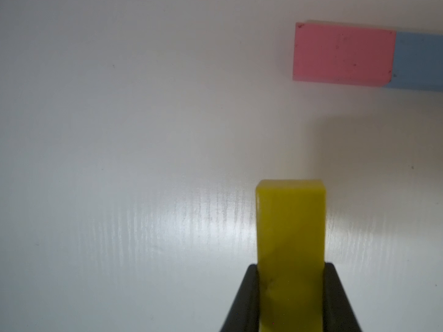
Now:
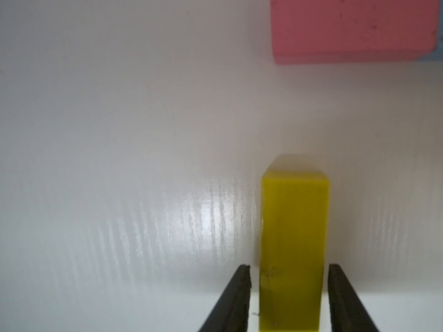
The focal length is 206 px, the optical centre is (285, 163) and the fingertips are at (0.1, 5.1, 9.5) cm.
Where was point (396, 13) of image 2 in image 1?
[368, 58]
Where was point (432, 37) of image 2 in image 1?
[389, 74]
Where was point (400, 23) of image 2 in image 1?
[370, 64]
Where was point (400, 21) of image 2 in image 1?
[370, 63]
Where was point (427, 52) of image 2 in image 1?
[385, 83]
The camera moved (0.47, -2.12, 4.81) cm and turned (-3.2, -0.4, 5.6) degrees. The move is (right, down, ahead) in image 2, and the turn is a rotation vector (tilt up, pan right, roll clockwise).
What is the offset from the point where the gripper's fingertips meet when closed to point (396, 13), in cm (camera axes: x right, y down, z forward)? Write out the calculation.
Match in image 1: (368, 58)
Lens distortion: small
Without the rotation = (368, 58) rotated by (3.2, 0.4, -5.6) degrees = (361, 35)
Shift in x = 361 − 396 = -35 px
Pixels from centre = 361 − 285 = 76 px
Depth = (focal length × move right − pixels from centre × move ahead) ÷ shift = (206 × 0.47 − 76 × 4.81) ÷ (-35) = (96.82 − 365.56) ÷ (-35) = -268.74 ÷ (-35) = 7.7 cm
Right of the camera ≈ 4.1 cm
Down from the camera ≈ -5.2 cm
From the fingertips = (right, down, depth) − fingertips = (4.1, -5.2, 7.7) − (0.1, 5.1, 9.5) = (4.0, -10.3, -1.8) cm
Is that point where the fingertips would close? no
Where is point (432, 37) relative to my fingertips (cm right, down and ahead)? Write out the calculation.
Match in image 1: (389, 74)
Lens distortion: small
Without the rotation = (389, 74) rotated by (3.2, 0.4, -5.6) degrees = (384, 49)
Shift in x = 384 − 432 = -48 px
Pixels from centre = 384 − 285 = 99 px
Depth = (focal length × move right − pixels from centre × move ahead) ÷ shift = (206 × 0.47 − 99 × 4.81) ÷ (-48) = (96.82 − 476.19) ÷ (-48) = -379.37 ÷ (-48) = 7.9 cm
Right of the camera ≈ 5.6 cm
Down from the camera ≈ -4.5 cm
From the fingertips = (right, down, depth) − fingertips = (5.6, -4.5, 7.9) − (0.1, 5.1, 9.5) = (5.5, -9.6, -1.6) cm
Is that point where the fingertips would close? no
